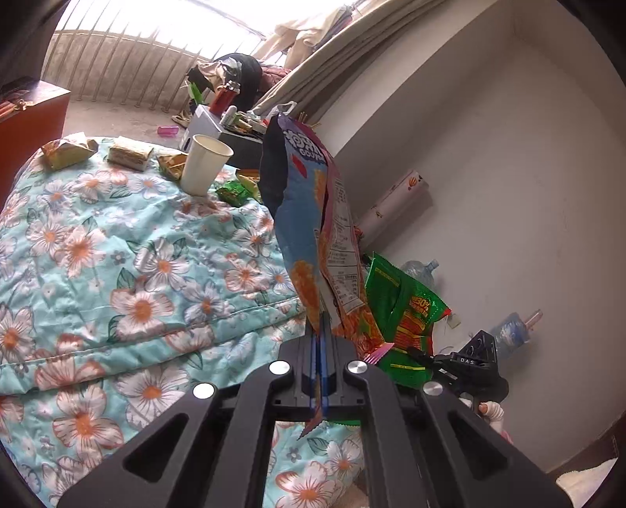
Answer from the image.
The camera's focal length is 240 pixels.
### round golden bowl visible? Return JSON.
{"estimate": false}

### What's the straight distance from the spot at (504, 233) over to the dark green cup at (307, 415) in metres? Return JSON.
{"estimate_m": null}

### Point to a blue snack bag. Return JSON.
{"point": [308, 219]}

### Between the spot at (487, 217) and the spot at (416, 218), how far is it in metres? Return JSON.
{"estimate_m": 0.54}

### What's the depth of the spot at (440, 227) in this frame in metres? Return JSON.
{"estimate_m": 1.52}

